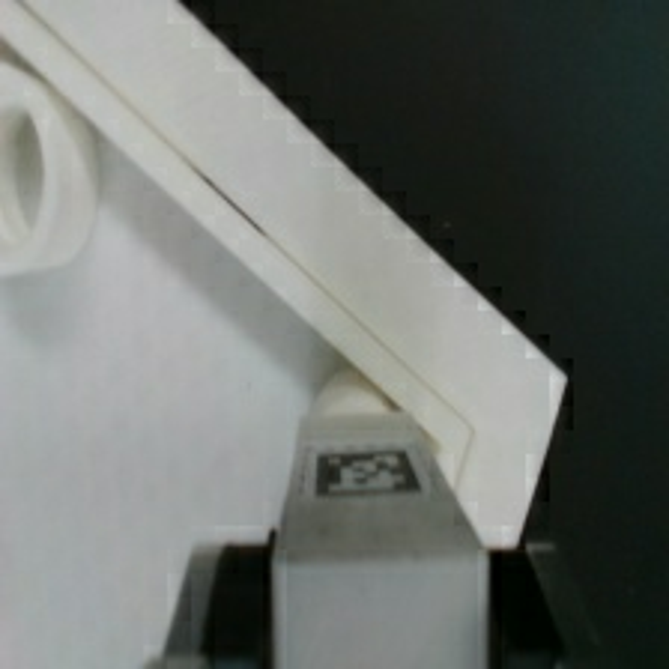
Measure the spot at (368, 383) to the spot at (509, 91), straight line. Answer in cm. About 7.5 centimetres
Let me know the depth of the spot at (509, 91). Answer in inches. About 6.4 inches
